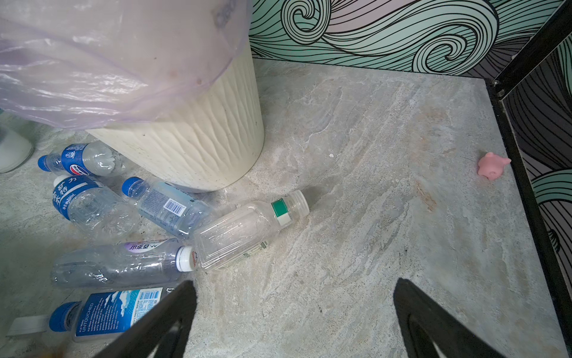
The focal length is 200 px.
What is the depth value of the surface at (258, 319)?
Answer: approximately 27.4 cm
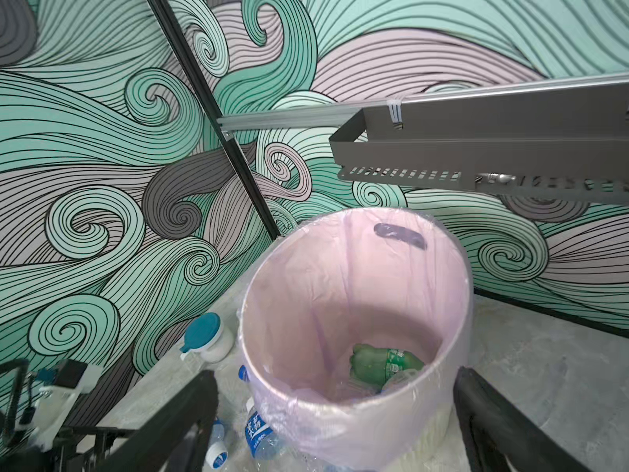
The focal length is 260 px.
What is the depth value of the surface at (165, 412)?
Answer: approximately 7.5 cm
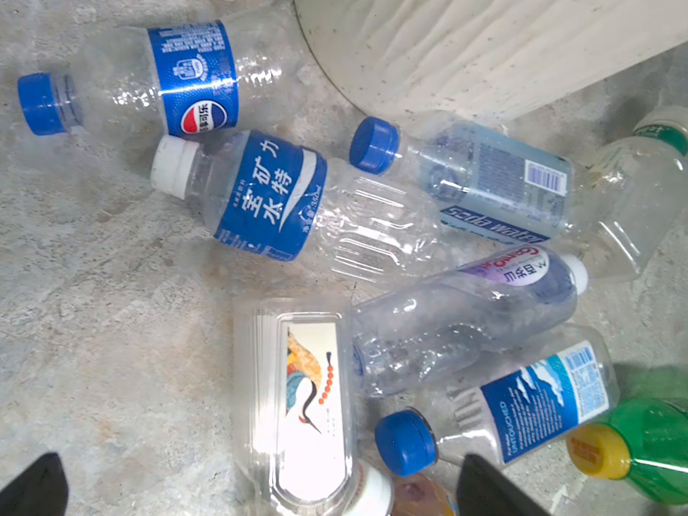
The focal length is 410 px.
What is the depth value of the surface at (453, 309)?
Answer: approximately 26.2 cm
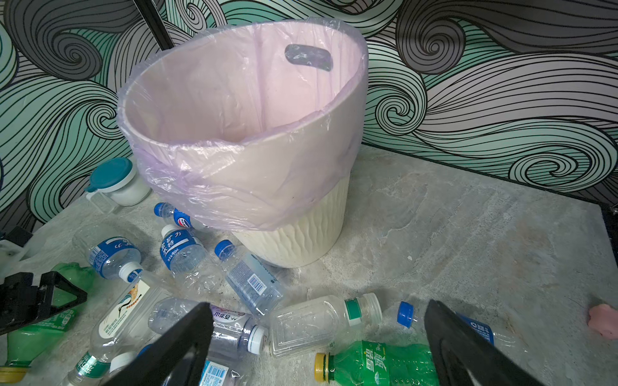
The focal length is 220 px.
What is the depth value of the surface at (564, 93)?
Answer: approximately 37.3 cm
